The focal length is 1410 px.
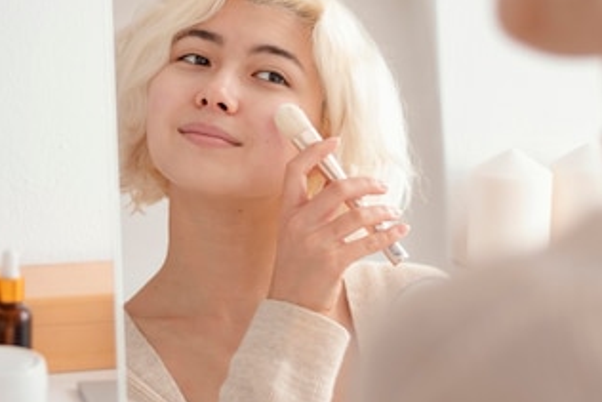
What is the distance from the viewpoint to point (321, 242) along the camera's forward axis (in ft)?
4.23

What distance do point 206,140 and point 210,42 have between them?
0.09 meters

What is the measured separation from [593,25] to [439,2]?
97cm

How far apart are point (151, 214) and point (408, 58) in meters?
0.30

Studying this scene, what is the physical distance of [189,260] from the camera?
4.21 ft

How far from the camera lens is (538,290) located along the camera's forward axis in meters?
0.50

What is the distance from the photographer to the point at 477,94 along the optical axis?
1563mm

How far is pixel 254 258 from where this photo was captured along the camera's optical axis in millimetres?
1290

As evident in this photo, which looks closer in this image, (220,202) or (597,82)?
(220,202)

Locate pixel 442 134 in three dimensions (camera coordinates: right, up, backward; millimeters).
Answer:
(139, 65, -1380)

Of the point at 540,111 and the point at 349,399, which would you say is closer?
the point at 349,399

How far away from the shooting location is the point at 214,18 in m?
1.29

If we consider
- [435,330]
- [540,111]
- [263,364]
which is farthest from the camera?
[540,111]

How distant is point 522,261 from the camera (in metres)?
0.51

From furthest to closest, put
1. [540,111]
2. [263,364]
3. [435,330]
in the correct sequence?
[540,111]
[263,364]
[435,330]

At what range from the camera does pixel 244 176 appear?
1.29 metres

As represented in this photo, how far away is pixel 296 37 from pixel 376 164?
14 cm

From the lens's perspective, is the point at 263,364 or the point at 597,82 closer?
the point at 263,364

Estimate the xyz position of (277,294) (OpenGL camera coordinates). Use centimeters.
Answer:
(-2, -8, -128)

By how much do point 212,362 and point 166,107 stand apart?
9.2 inches

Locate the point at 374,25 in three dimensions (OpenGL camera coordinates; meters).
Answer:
(0.07, 0.17, -1.35)

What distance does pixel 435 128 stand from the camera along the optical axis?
1.37m
